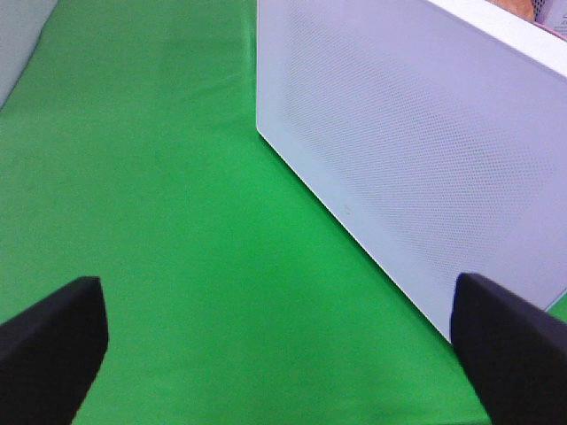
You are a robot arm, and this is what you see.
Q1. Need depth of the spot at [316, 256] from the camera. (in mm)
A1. 430 millimeters

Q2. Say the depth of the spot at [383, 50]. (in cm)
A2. 30.1 centimeters

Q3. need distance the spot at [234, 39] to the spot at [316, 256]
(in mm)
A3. 419 millimeters

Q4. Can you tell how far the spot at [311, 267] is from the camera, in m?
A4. 0.421 meters

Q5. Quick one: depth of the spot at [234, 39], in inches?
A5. 27.4 inches

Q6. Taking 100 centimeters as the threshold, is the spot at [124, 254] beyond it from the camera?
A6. No

